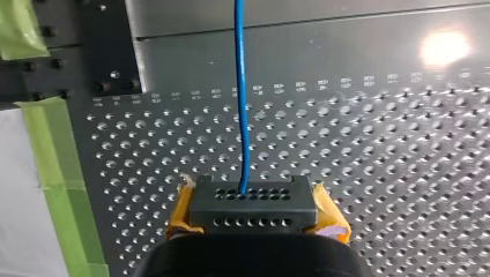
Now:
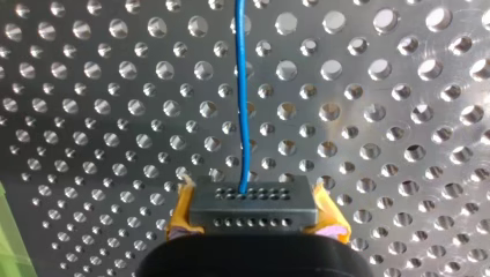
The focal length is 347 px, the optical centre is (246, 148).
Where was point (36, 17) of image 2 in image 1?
[152, 208]
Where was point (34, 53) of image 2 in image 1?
[148, 223]
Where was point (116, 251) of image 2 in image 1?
out of view
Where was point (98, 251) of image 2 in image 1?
out of view
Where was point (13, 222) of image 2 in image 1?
out of view
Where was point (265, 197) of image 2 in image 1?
on the gripper
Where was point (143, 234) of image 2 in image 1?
out of view
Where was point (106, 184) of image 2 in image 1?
out of view
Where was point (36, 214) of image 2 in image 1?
out of view
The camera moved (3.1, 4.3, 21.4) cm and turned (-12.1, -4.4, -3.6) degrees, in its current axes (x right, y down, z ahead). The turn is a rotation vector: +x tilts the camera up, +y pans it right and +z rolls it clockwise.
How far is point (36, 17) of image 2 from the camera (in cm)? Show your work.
Match in image 1: (152, 208)
Lens distortion: small
Corrected for the turn = (152, 208) rotated by (12.1, 4.4, 3.6) degrees = (180, 129)
Parallax in x = 180 - 36 = 144 px
Pixels from centre = 180 - 246 = -66 px
Depth = (focal length * move right - pixels from centre * move ahead) / parallax = (347 * 3.1 - (-66) * 21.4) / 144 = (1075.7 - (-1412.4)) / 144 = 2488.1 / 144 = 17.3 cm
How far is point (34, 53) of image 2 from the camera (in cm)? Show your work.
Match in image 1: (148, 223)
Lens distortion: small
Corrected for the turn = (148, 223) rotated by (12.1, 4.4, 3.6) degrees = (176, 143)
Parallax in x = 176 - 34 = 142 px
Pixels from centre = 176 - 246 = -70 px
Depth = (focal length * move right - pixels from centre * move ahead) / parallax = (347 * 3.1 - (-70) * 21.4) / 142 = (1075.7 - (-1498)) / 142 = 2573.7 / 142 = 18.1 cm
